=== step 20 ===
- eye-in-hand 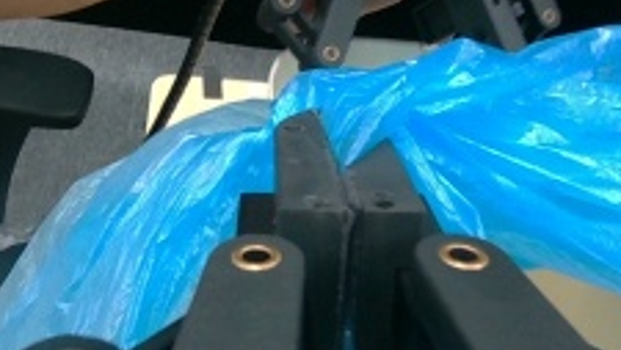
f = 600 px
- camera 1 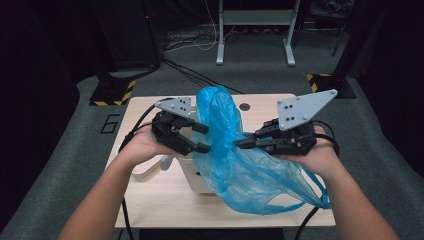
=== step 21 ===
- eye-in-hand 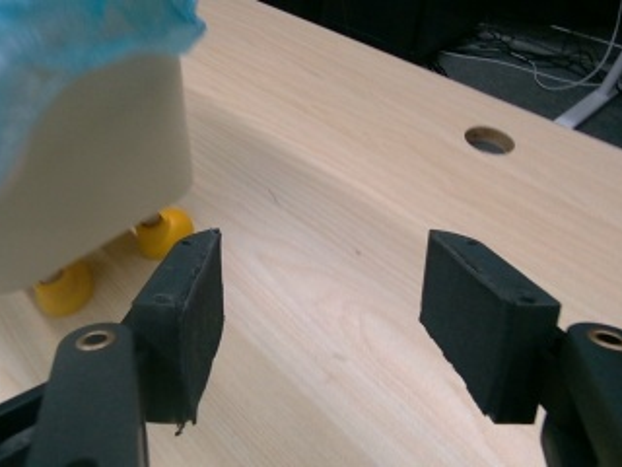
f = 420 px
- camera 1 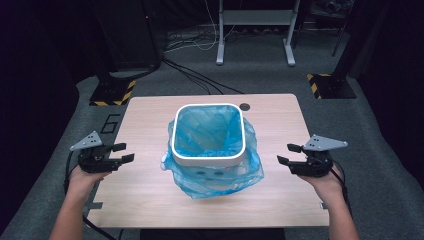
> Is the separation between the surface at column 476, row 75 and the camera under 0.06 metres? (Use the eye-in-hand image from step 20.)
no
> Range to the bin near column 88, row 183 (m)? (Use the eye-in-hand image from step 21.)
0.200 metres
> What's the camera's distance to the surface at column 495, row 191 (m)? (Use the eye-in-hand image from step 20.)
0.120 metres
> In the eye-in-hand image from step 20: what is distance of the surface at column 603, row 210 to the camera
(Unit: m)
0.119 metres
